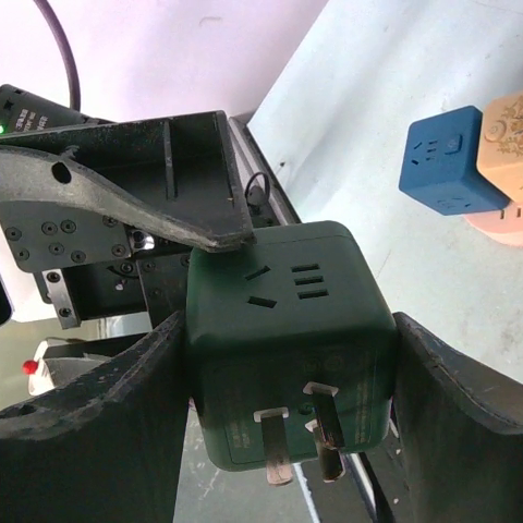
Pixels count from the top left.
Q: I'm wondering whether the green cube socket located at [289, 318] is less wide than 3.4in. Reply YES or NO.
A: YES
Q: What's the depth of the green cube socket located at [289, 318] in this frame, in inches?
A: I'd say 4.8in.
